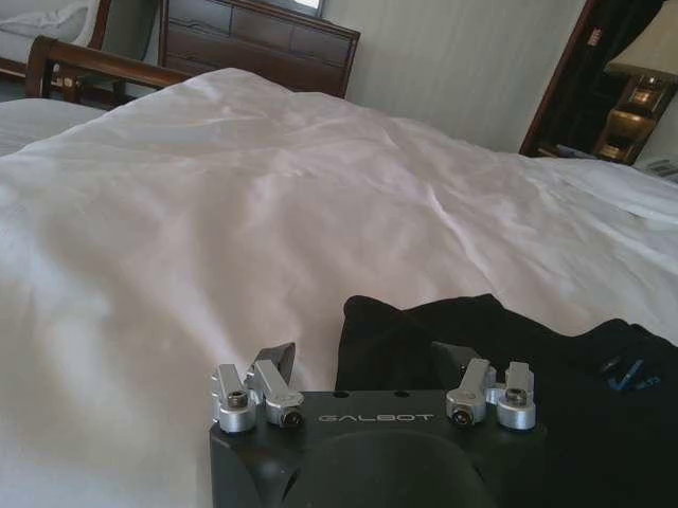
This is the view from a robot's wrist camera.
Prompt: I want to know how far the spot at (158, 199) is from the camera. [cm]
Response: About 32.9 centimetres

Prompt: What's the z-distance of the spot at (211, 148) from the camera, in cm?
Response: About 51.7 centimetres

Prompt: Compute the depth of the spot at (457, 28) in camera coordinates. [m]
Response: About 2.942 metres

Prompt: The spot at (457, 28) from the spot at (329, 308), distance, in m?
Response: About 3.247 metres

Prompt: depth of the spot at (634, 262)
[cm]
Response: About 55.2 centimetres

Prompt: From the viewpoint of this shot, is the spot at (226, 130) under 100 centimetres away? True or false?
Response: True

